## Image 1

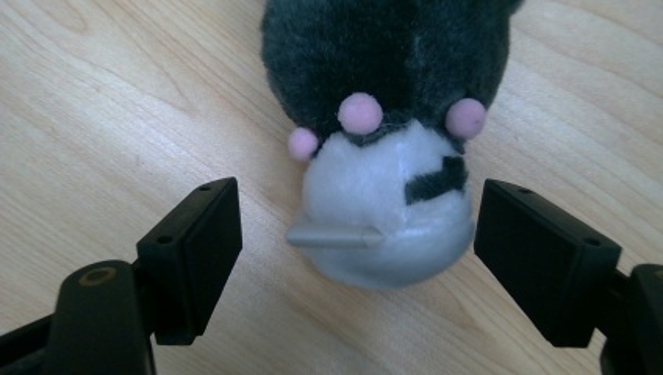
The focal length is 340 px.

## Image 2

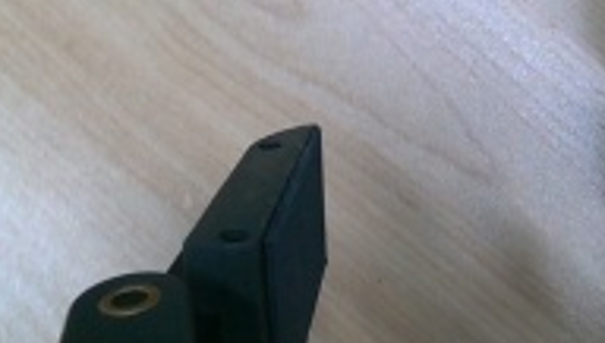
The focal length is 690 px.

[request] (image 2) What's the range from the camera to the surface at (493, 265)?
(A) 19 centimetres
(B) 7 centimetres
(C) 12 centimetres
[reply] C
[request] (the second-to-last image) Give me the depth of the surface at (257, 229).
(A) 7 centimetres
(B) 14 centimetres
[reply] B
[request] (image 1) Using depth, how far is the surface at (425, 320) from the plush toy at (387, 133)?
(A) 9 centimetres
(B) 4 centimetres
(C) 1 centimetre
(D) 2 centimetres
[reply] A
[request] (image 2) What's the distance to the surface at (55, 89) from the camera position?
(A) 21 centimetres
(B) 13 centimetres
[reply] B
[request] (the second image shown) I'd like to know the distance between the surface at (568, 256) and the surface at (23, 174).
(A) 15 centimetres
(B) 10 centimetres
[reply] B
